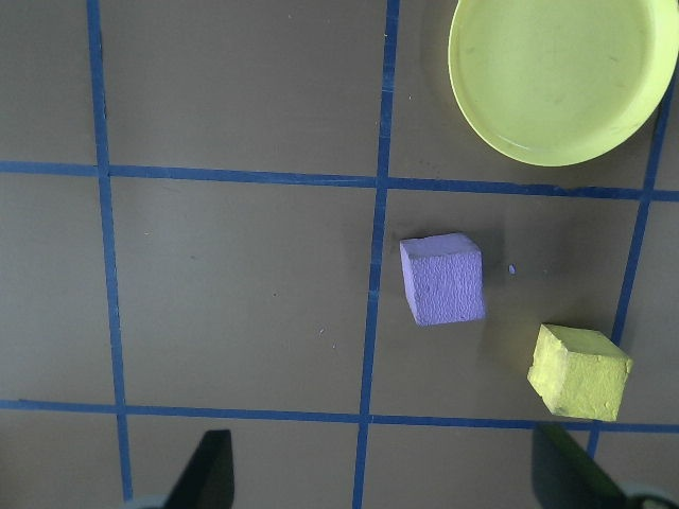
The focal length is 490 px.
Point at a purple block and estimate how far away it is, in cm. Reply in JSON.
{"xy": [441, 264], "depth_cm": 39.3}
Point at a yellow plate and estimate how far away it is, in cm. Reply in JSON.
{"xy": [557, 80], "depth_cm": 41.2}
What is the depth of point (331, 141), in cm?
42.7
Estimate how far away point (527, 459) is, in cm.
51.9
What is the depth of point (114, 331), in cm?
47.5
